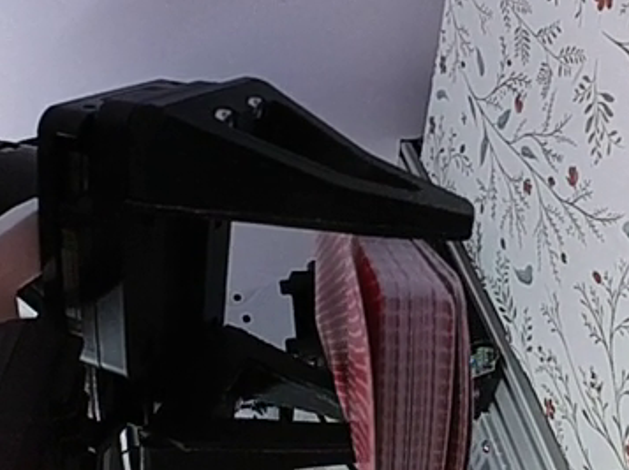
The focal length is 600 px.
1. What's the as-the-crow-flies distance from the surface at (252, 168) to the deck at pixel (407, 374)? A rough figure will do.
5 cm
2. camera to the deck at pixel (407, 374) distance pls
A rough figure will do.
11 cm
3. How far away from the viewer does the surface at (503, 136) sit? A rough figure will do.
41 cm
